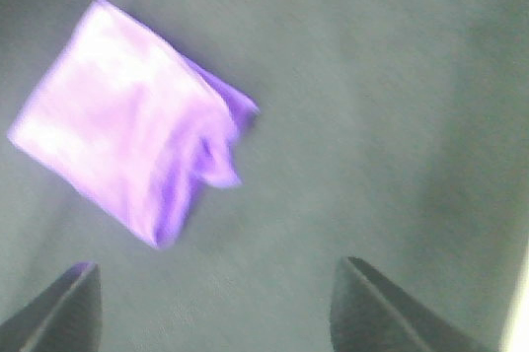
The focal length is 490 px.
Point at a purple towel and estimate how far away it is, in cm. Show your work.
Location: (129, 160)
Endpoints: (50, 67), (222, 188)
Apparent size = √((222 - 50)² + (188 - 67)²) = 210 px
Real size ≈ 18.2 cm
Depth = focal length · real size / apparent size = 490 · 18.2 / 210 = 42.5 cm
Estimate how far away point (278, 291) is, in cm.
38.7
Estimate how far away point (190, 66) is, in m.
0.411
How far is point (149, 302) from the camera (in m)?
0.399
